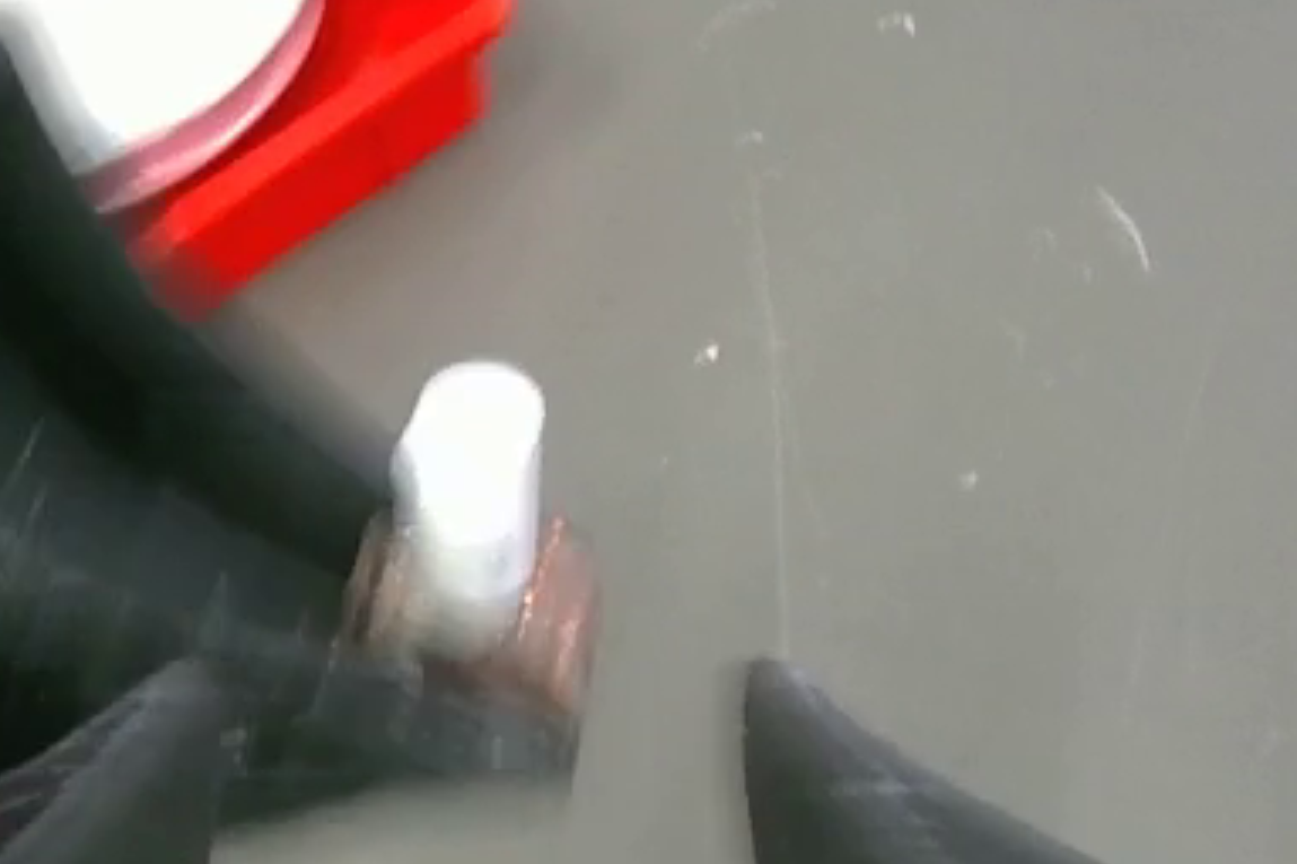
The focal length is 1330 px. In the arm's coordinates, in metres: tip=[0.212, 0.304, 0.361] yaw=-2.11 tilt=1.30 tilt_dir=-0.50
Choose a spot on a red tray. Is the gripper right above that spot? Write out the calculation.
Red tray: at (394, 83)
Spot straight below the gripper: (523, 772)
Gap right in the picture ≈ -0.074 m
Gap up in the picture ≈ 0.318 m
Picture right, in the arm's axes = (cos(yaw), sin(yaw)) = (cos(-2.11), sin(-2.11)) = (-0.513, -0.858)
Picture up, in the arm's axes = (-sin(yaw), cos(yaw)) = (0.858, -0.513)
Move = gap right · picture right + gap up · picture up = -0.074 · (-0.513, -0.858) + 0.318 · (0.858, -0.513) = (0.311, -0.100) m
New position = tip + move = (0.212, 0.304) + (0.311, -0.100) = (0.523, 0.204) m
Length of the move = √(0.311² + (-0.100)²) = 0.327 m
Lined up (within 0.02 m)? 0.327 ≥ 0.02, so no
